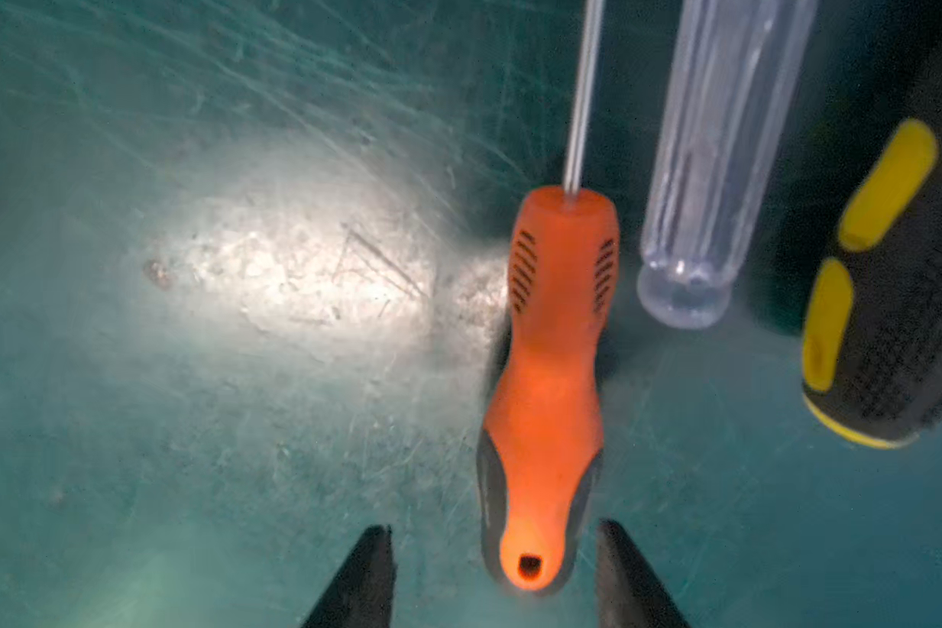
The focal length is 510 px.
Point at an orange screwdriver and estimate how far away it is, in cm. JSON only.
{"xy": [541, 442], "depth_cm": 9.6}
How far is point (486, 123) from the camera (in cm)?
9.0
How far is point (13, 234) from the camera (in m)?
0.107
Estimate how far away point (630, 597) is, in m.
0.078
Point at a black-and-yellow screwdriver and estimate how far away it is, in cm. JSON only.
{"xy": [938, 245], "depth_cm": 7.0}
